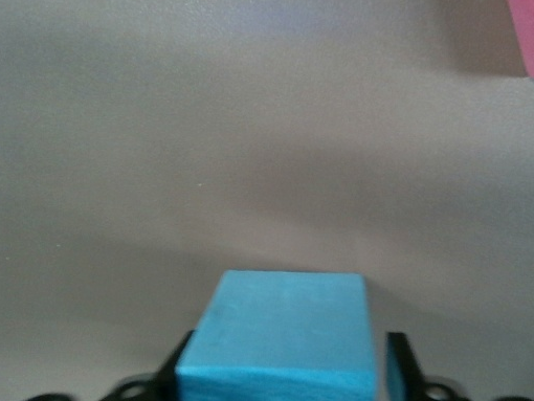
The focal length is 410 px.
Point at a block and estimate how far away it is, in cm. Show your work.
Position in the image: (276, 366)
Opposite edges: (179, 361), (374, 361)
Apparent size = 374 - 179 = 195 px
True size: about 5.8 cm
Depth = focal length * true size / apparent size = 410 * 5.8 / 195 = 12.2 cm
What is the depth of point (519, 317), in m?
0.184
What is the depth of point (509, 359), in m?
0.191
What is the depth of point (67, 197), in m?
0.164
